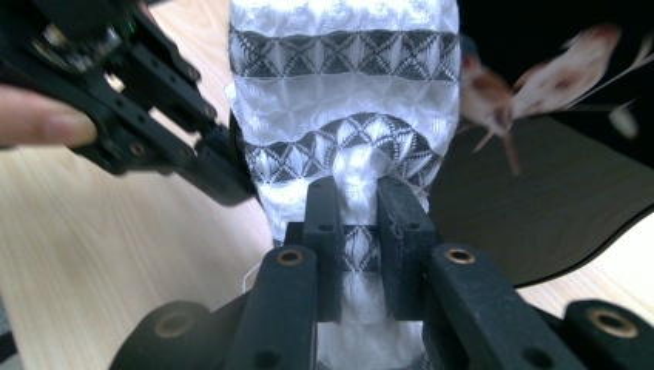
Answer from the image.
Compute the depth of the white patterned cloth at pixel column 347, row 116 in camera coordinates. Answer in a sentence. The z-distance from the camera to the white patterned cloth at pixel column 347, row 116 is 10 centimetres.
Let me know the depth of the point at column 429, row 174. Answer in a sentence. Relative to the camera, the point at column 429, row 174 sits at a depth of 10 centimetres.
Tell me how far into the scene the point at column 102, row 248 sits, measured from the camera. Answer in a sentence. The point at column 102, row 248 lies at roughly 25 centimetres from the camera.
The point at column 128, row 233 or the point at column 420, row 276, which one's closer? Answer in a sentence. Comparing the point at column 420, row 276 and the point at column 128, row 233, the smaller distance from the camera belongs to the point at column 420, row 276.
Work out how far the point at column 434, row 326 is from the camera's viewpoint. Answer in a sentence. From where the picture was taken, the point at column 434, row 326 is about 7 centimetres away.
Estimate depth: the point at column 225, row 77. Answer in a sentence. The distance from the camera to the point at column 225, row 77 is 33 centimetres.
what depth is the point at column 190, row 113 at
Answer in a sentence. The depth at the point at column 190, row 113 is 18 centimetres.
